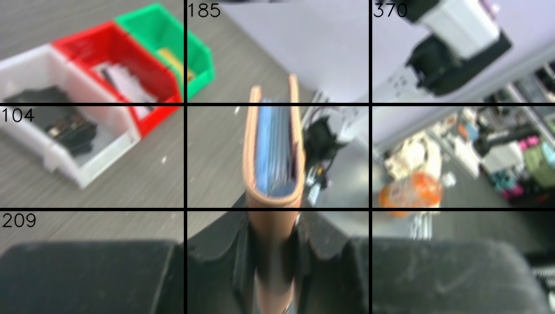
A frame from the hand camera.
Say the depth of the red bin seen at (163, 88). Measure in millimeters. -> About 542 millimetres
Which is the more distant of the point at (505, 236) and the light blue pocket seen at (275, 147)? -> The point at (505, 236)
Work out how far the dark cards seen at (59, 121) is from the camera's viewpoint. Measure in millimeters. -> About 431 millimetres
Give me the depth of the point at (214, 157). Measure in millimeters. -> About 588 millimetres
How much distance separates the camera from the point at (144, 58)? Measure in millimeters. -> About 513 millimetres
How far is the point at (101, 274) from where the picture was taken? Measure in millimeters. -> About 32 millimetres
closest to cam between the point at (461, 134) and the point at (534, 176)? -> The point at (461, 134)
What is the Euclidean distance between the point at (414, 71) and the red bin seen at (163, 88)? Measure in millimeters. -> About 466 millimetres
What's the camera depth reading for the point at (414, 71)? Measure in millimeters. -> About 503 millimetres
